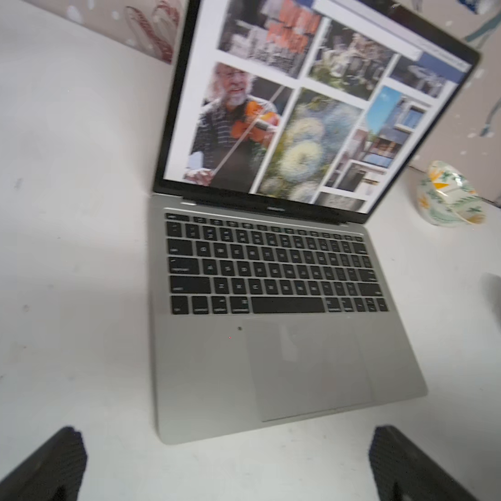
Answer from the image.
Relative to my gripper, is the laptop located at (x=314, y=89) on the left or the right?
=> right
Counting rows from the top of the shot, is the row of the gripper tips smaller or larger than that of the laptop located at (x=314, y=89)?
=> larger
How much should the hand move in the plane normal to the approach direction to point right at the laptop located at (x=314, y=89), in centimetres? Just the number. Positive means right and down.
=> (7.9, -9.7)
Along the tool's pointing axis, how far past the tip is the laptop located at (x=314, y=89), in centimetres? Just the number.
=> 26.0
